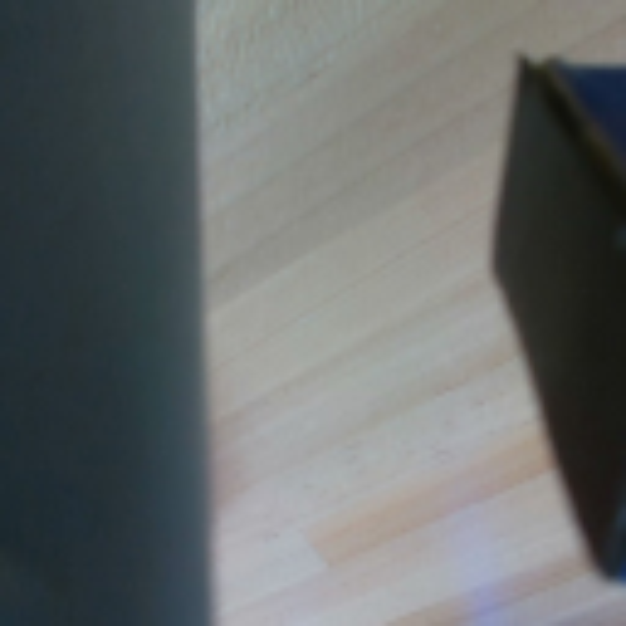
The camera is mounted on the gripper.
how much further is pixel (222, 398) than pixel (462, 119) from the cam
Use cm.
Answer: 5.0
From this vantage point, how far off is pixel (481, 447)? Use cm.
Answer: 23.0
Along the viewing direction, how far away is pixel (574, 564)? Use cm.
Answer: 31.4
